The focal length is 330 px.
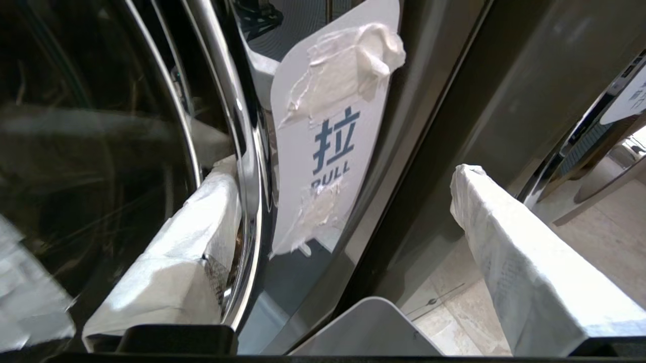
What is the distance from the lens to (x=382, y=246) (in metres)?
0.32

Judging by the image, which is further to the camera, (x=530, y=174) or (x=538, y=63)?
(x=530, y=174)

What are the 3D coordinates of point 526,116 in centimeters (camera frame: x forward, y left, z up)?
(22.8, -14.1, 4.8)

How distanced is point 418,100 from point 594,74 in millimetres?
126

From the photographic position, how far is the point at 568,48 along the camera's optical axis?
19.4 cm

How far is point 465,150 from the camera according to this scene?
231 millimetres

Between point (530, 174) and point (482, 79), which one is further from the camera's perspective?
point (530, 174)

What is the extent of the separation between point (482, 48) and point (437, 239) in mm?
200

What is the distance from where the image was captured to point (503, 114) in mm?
217

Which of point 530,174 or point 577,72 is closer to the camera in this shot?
point 577,72

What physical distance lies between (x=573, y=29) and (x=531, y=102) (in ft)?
0.16

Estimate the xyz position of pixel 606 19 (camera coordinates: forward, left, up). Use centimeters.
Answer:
(18.9, -16.3, 9.5)

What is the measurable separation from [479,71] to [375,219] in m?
0.15

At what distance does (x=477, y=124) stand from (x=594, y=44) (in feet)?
0.26

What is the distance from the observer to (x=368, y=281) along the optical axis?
1.205ft

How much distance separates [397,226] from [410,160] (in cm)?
7.3

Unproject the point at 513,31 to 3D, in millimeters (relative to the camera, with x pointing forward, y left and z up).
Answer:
(175, -102, 82)

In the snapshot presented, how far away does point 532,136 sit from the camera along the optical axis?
0.823 feet

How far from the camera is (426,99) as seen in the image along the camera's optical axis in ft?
0.68

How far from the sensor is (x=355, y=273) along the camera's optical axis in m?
0.36

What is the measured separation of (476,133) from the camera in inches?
8.70
